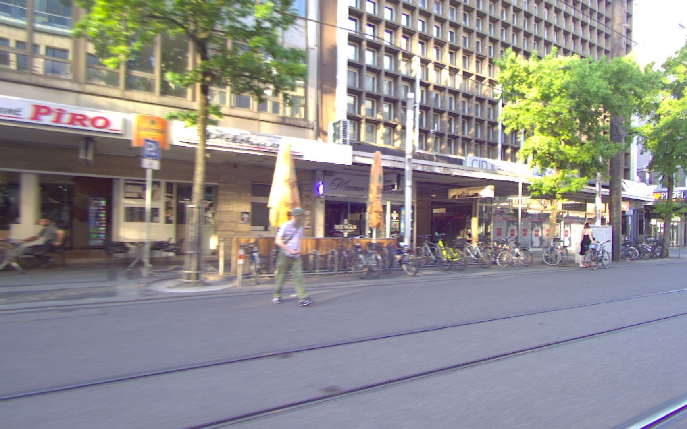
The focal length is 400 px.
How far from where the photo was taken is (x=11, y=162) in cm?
1090

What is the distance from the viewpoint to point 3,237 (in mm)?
10285

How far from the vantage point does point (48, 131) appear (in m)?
10.1

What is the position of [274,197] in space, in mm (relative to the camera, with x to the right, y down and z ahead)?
(-1792, -413, 10403)

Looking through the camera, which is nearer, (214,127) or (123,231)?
(214,127)

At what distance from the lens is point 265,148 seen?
11.6 metres

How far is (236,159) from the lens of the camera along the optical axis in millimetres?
13849

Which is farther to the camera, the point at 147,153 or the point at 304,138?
the point at 304,138

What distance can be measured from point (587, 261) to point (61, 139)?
17864 mm

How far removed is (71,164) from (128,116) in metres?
3.14

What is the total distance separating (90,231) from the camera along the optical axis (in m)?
16.2

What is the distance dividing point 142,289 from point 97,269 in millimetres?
3112

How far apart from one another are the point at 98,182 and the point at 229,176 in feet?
22.8

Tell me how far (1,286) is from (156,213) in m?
4.84

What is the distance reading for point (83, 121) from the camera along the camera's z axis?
9355mm

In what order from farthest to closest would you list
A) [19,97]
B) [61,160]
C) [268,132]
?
[268,132] → [61,160] → [19,97]

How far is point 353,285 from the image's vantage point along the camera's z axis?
9282 mm

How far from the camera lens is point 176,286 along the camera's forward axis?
8756 mm

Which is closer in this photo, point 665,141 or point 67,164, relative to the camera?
point 67,164

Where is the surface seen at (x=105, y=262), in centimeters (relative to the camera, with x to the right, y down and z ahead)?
(-684, 134, 1161)

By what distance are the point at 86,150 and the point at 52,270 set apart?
2.94 m

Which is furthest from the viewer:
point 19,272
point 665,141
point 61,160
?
point 665,141

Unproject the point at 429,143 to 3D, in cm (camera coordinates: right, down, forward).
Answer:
(397, -315, 1830)
